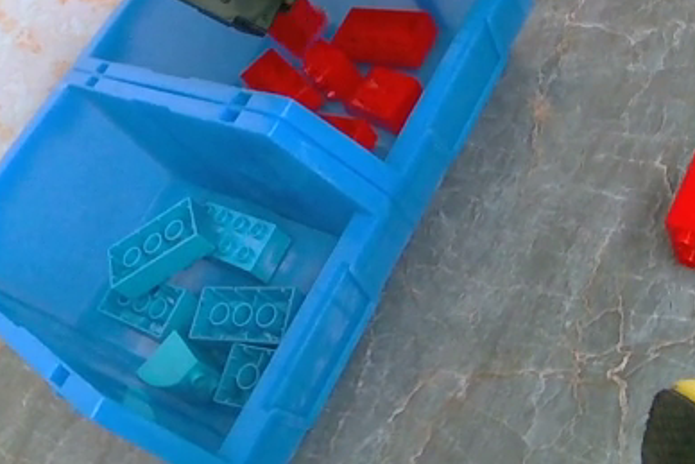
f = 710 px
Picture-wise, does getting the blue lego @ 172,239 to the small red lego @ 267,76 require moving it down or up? up
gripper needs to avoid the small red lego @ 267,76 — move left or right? right
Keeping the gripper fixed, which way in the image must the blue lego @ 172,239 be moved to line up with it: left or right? right
